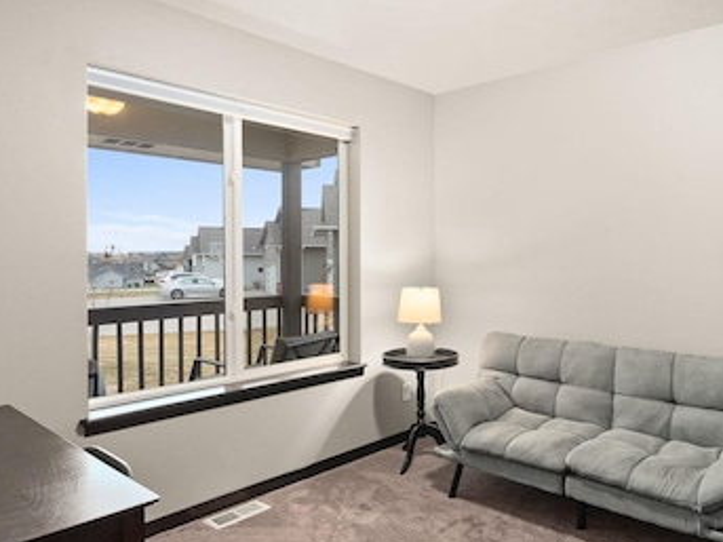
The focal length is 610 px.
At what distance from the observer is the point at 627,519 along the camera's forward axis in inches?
112

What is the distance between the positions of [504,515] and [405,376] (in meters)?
1.44

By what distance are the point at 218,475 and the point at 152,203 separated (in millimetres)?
1434

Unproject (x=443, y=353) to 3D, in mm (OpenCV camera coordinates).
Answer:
(564, 545, 4013)

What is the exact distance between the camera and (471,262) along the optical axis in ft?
13.8

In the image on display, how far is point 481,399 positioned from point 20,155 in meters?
2.44

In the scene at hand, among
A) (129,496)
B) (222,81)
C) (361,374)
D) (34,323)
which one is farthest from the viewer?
(361,374)

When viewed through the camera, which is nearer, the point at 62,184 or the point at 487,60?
the point at 62,184

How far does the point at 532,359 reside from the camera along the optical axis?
351cm

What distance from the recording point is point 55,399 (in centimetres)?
282

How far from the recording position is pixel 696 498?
217cm

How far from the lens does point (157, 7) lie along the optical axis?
10.1ft

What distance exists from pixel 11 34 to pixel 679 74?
3.14 m

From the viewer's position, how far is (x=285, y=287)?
3923mm

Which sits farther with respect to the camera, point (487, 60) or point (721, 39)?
point (487, 60)

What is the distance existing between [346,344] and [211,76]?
183cm

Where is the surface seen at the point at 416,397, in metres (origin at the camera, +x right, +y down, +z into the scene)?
(0.40, 0.88, 4.23)

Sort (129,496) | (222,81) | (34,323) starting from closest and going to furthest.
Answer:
1. (129,496)
2. (34,323)
3. (222,81)

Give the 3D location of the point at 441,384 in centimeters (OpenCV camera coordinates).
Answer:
(60, 83, 441)

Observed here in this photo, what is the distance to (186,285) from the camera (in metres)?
3.50

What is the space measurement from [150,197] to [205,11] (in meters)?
0.97

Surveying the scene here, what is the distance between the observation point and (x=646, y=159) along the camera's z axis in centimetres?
324

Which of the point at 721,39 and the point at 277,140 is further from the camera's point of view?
the point at 277,140
